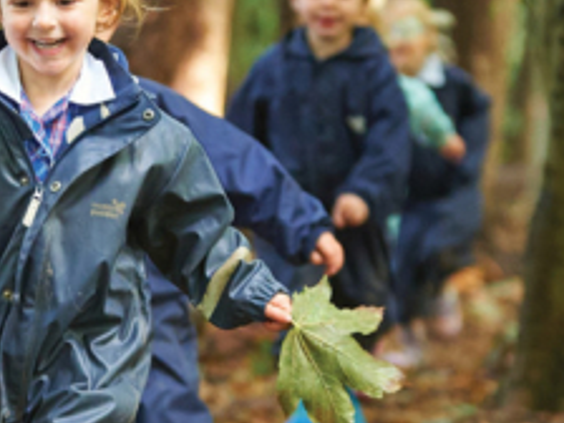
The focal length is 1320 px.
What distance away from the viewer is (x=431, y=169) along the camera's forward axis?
741 cm

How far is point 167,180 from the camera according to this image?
3172 millimetres

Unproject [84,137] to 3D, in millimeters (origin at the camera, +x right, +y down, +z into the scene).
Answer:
(-458, -174, 3052)

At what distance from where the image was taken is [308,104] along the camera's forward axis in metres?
5.85

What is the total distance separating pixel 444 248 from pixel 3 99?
4800 millimetres

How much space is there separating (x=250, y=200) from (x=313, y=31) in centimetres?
225

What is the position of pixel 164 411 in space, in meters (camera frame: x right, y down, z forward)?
(-0.32, 0.55, 3.59)

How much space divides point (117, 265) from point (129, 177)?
210 millimetres

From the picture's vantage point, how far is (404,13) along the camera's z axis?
7.41 meters

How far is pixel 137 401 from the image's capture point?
3132mm

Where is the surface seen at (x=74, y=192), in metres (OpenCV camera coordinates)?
(-0.48, -0.04, 3.02)

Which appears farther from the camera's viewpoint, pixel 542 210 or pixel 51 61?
pixel 542 210

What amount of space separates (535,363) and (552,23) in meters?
1.53

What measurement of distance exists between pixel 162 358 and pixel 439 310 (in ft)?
19.5

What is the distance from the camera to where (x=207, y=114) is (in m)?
3.85

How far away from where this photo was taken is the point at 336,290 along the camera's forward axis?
596cm

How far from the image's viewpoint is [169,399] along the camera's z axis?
361 cm

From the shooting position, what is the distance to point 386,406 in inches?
275

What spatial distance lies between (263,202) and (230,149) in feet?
0.58
